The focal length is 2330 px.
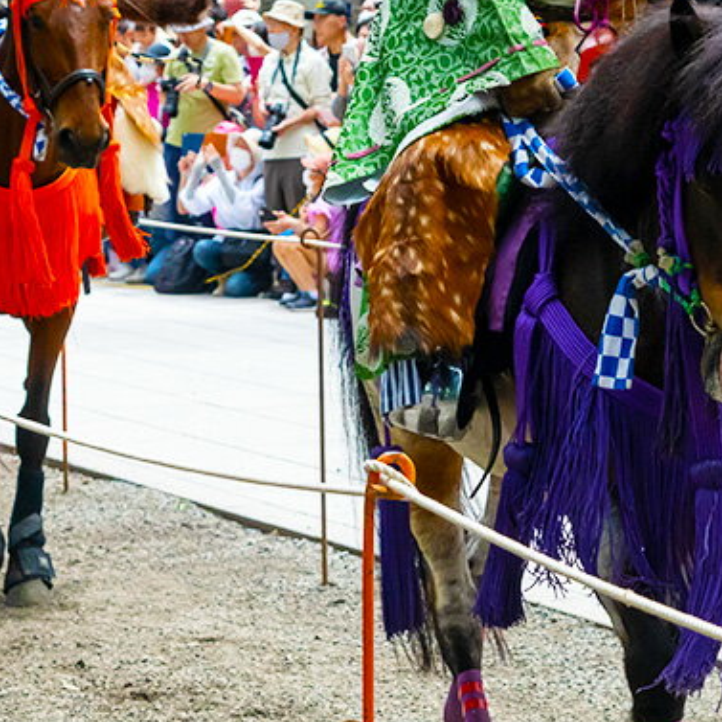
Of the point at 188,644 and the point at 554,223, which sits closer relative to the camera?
the point at 554,223

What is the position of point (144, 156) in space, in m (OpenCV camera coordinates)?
(-0.75, -0.71, 8.08)

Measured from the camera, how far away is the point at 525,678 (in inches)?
256

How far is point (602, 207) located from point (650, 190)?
114mm

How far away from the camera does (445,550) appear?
530 cm

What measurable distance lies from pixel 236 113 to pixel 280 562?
300 inches

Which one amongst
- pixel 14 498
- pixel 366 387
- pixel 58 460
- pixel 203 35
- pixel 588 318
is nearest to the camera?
pixel 588 318

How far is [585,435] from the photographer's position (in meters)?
4.50

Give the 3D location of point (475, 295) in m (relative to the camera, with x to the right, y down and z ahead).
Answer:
(0.23, -0.13, 4.77)

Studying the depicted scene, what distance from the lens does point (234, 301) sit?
51.5 feet

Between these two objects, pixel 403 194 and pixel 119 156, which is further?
pixel 119 156

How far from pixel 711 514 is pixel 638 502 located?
0.16 meters

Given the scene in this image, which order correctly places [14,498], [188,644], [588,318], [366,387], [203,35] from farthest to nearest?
[203,35]
[14,498]
[188,644]
[366,387]
[588,318]

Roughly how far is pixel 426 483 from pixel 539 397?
689mm

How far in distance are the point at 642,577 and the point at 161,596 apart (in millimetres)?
3279

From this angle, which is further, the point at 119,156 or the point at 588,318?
the point at 119,156

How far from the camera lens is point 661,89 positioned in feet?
14.1

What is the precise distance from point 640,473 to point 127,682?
8.04 feet

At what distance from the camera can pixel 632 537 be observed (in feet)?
14.7

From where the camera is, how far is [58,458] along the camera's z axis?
32.2ft

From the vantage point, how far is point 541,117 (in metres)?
4.88

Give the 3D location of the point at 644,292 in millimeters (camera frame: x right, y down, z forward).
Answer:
(533, -131, 4436)

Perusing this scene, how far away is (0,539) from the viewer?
7639 millimetres
